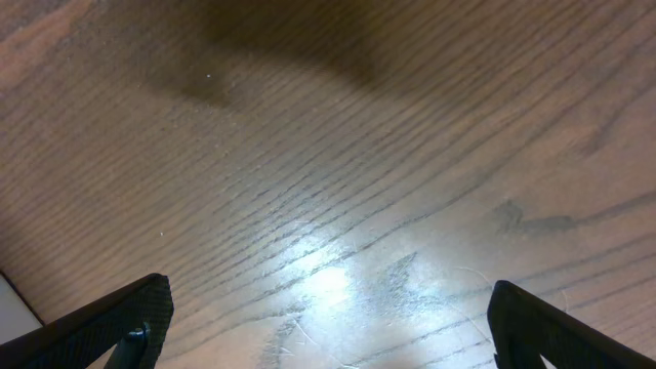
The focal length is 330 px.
Estimate the distance that separates the surface at 109,244 and the surface at 144,169. Give it in cm. Answer in JSON.
Answer:
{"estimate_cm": 5.0}
At what distance from the camera does the surface at 585,154 appear (cm)? Answer in JSON.
Answer:
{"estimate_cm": 16.5}
Give me the range from the camera to the surface at 144,169. Give it in cm. Answer in JSON.
Answer:
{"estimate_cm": 17.0}
Checking: how far is the surface at 367,233 from my camera right now (cm)? Answer in JSON.
Answer:
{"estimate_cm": 17.9}
Range to the surface at 539,155 (cm)? Answer in JSON.
Answer:
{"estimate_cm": 16.6}
Please report the distance between the lens and the surface at 507,198. Give it in cm. Answer in JSON.
Answer:
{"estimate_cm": 17.2}
Estimate, in the real 3D scene, the distance from the surface at 367,233 to the surface at 585,154. Give it in cm. Answer in JSON.
Answer:
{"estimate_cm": 11.6}
Depth to the surface at 628,330, please. Give it in cm. Answer in JSON.
Answer:
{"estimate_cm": 19.6}
